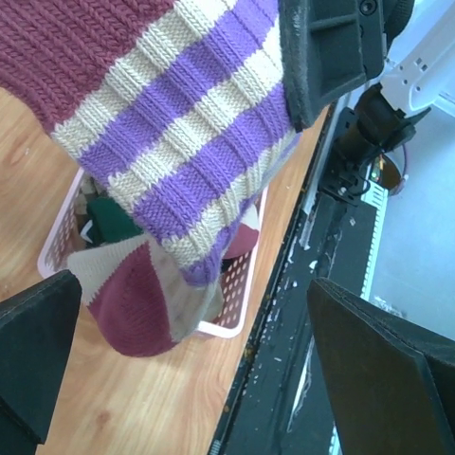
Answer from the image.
tool tip to the pink slotted basket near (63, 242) along axis (centimeters):
19
the pink slotted basket left-right relation to gripper:
left
